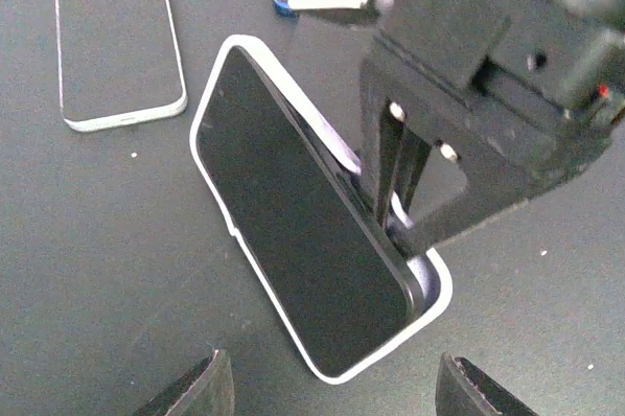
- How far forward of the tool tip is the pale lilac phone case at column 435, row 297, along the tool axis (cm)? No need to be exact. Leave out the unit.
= 5
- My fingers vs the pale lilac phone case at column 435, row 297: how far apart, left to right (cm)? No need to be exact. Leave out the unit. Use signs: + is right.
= +4
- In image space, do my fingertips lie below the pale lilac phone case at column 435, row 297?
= yes
